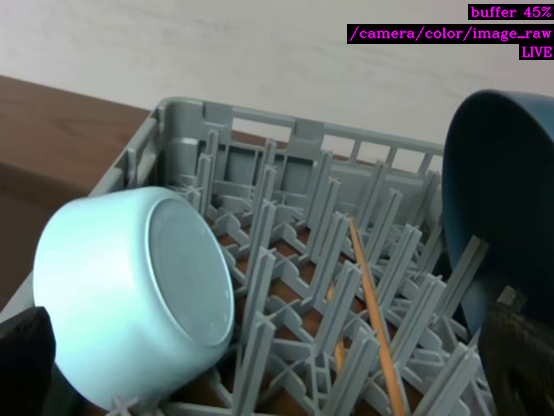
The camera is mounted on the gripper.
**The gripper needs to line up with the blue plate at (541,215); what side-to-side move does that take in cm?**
right: 18.5

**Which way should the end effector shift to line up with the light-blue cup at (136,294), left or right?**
left

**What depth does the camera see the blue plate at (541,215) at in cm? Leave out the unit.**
28.2

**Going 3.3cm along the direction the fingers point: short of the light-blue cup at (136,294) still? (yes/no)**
Yes

